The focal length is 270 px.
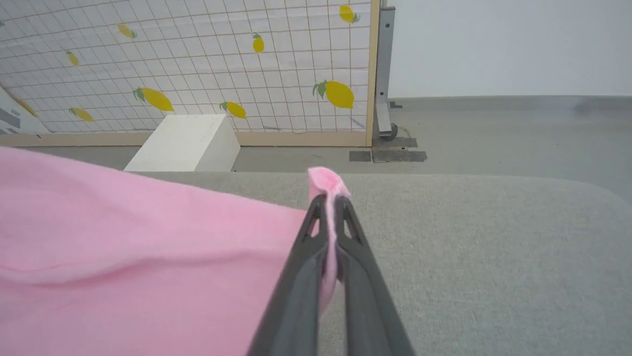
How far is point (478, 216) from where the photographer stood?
298mm

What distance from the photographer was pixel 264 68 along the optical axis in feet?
2.49

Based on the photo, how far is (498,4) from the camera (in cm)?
70.9

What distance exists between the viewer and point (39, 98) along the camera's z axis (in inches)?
37.02

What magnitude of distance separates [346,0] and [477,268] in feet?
2.02

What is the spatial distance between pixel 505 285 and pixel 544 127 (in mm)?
941

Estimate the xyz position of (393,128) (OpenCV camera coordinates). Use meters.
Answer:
(0.263, -0.167, 0.898)

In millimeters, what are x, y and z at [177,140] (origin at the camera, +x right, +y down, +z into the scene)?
(-430, -117, 836)

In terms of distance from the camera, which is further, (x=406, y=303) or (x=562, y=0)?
(x=562, y=0)

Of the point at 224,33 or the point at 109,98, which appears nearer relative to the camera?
the point at 224,33

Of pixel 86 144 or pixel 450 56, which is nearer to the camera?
pixel 450 56

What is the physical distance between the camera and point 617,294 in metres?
0.23

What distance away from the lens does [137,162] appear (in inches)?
31.20

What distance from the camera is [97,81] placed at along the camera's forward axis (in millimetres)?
858

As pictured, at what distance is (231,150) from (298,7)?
0.50 metres

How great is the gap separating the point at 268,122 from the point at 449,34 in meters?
0.62

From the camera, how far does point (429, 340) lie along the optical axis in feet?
0.71

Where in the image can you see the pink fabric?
(108, 265)
